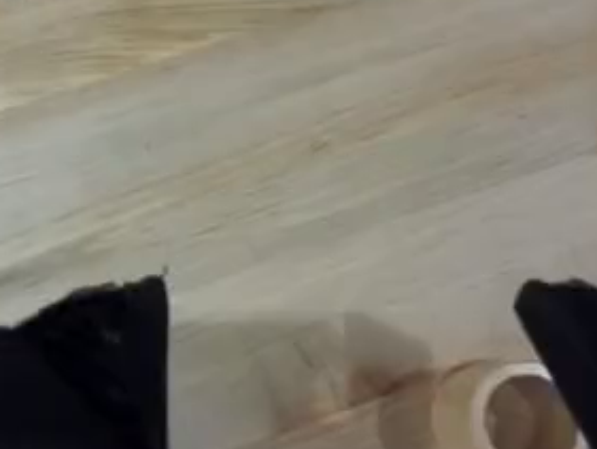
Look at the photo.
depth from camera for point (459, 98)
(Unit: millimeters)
Roughly 488 mm from the viewpoint.
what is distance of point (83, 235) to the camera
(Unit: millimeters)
Depth: 434 mm.
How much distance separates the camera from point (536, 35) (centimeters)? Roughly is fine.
About 50 cm.
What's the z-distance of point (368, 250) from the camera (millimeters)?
Looks like 458 mm.
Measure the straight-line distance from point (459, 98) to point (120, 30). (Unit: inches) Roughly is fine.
Looks like 8 in.
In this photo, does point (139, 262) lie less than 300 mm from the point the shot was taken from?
no
